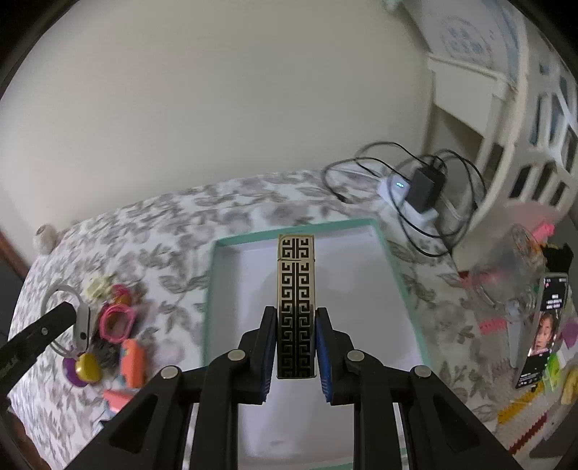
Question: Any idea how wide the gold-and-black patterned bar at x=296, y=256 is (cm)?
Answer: Around 1.9 cm across.

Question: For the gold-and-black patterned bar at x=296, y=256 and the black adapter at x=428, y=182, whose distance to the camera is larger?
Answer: The black adapter is more distant.

